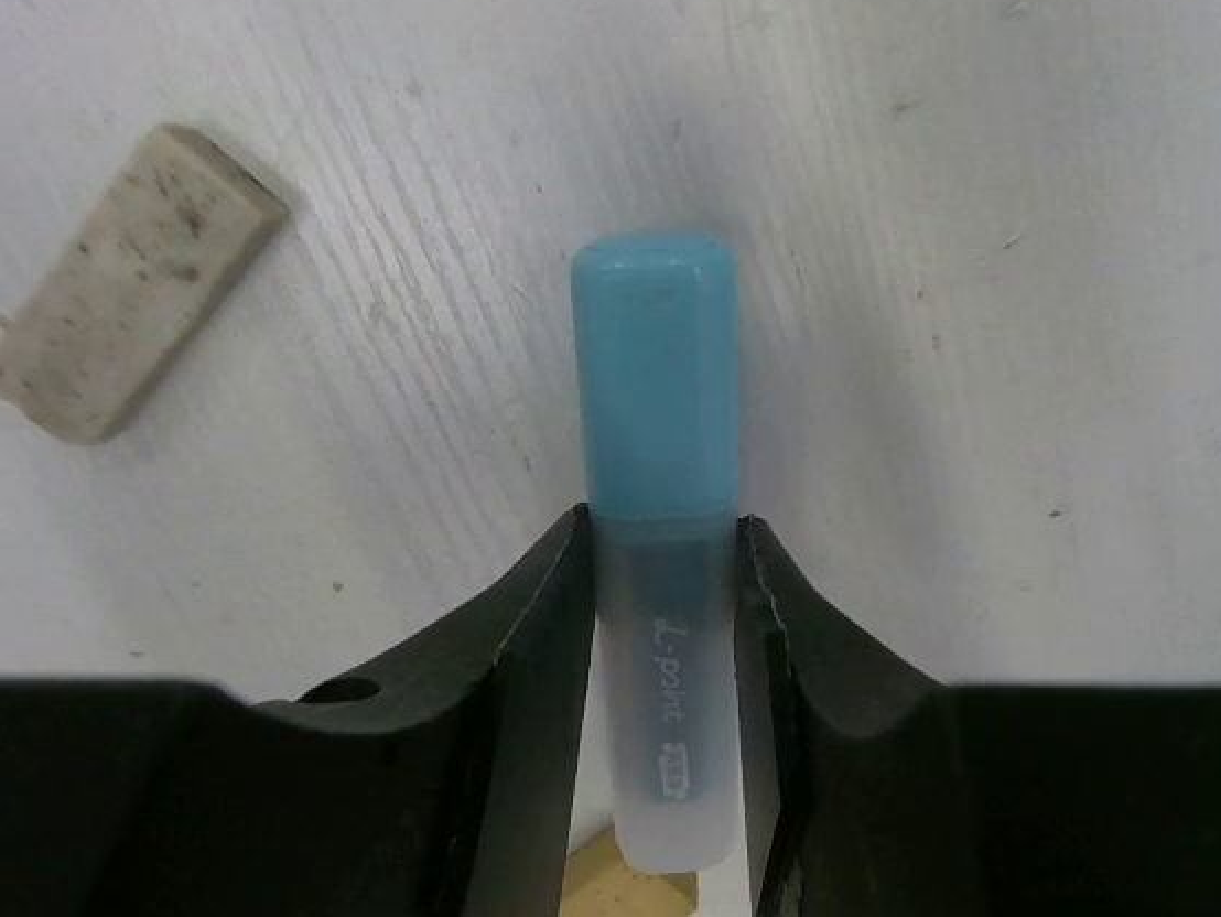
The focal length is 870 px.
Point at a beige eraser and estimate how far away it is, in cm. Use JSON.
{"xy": [181, 221], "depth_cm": 13.4}
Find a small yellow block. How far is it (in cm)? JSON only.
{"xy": [618, 909], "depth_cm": 18.1}
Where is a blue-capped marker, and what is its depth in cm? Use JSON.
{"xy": [651, 294], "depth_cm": 12.4}
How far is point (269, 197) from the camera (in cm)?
14.1
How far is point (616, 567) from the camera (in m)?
0.14
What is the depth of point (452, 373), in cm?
15.4
